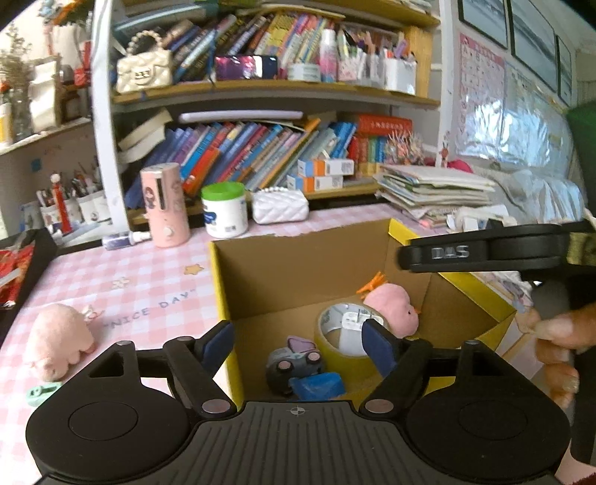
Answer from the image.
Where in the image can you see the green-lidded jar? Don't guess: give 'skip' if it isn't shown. (225,210)
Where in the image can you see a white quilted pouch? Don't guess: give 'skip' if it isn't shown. (279,205)
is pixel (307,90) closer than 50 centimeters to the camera no
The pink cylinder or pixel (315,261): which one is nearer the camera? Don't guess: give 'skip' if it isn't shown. pixel (315,261)
